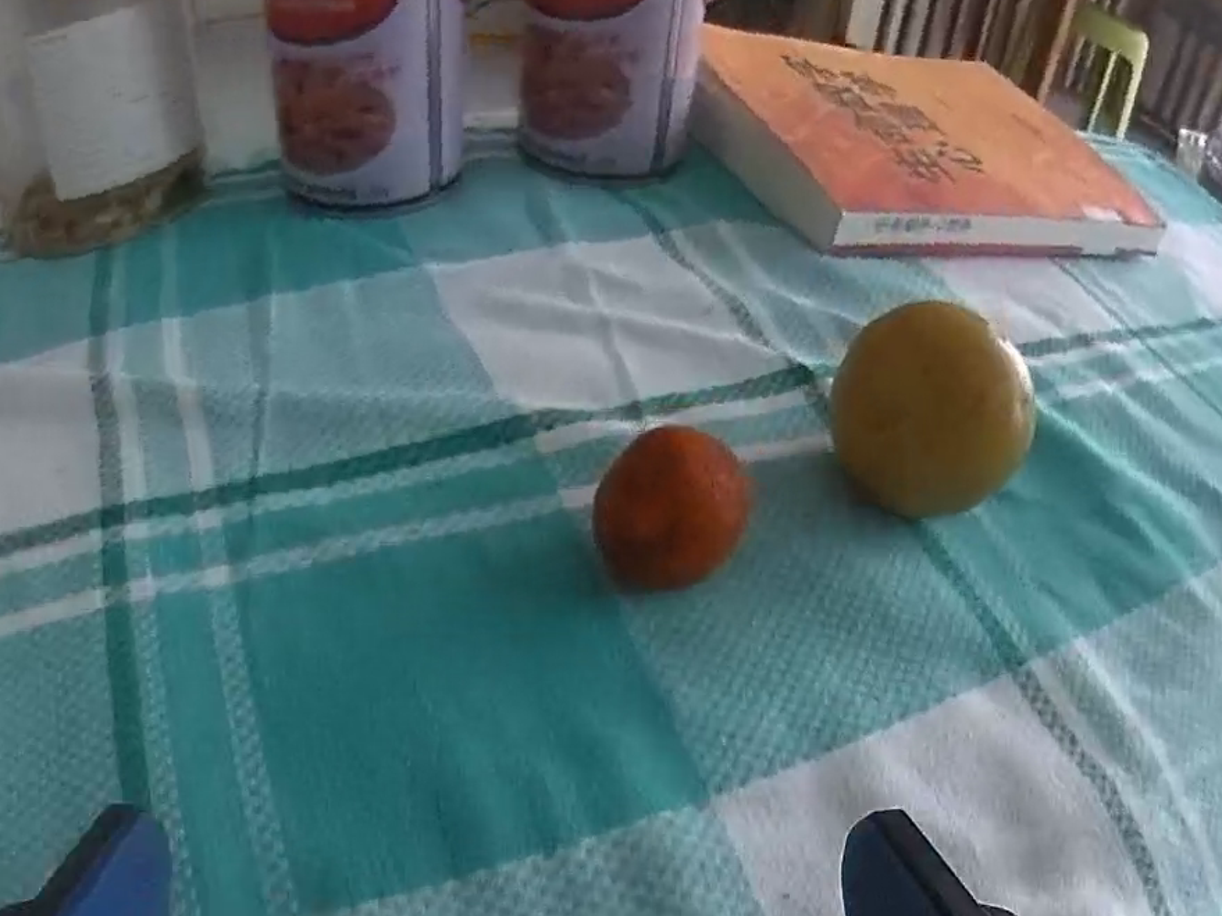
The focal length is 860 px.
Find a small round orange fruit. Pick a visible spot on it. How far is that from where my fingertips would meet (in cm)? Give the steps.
Where the fingertips would meet: pixel (498, 797), depth ≈ 13.1 cm
Small round orange fruit: pixel (677, 491), depth ≈ 15.2 cm
Forward = object depth - fingertip depth = 15.2 - 13.1 = 2.1 cm
Right of the fingertips ≈ 3.2 cm
Down from the fingertips ≈ -5.0 cm
Straight-line distance = √(forward² + right² + down²) = √(2.1² + 3.2² + (-5.0)²) = 6.3 cm
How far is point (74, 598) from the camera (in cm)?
16.3
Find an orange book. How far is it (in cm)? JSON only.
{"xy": [870, 152], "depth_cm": 26.1}
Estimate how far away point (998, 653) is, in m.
0.160
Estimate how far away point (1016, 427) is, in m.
0.159
